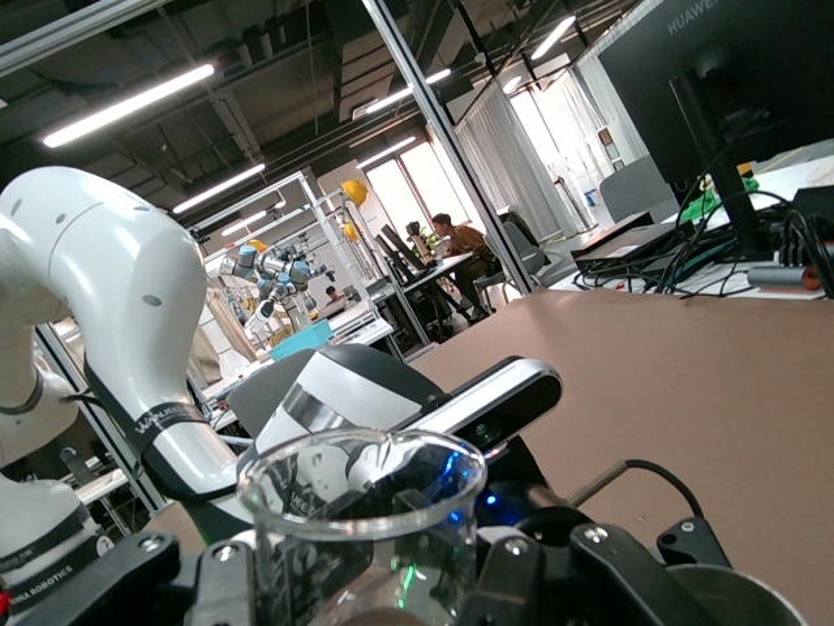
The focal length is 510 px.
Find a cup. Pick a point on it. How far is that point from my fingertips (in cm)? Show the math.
Where the fingertips would meet: at (386, 498), depth ≈ 16.4 cm
Cup: at (331, 537), depth ≈ 9.7 cm
Ahead = object depth - fingertip depth = 9.7 - 16.4 = -6.7 cm
Right of the fingertips ≈ -0.6 cm
Down from the fingertips ≈ -1.7 cm
Total distance = √(ahead² + right² + down²) = √((-6.7)² + (-0.6)² + (-1.7)²) = 6.9 cm
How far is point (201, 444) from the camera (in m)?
0.357
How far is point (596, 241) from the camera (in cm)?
136.9
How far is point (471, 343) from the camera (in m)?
1.251
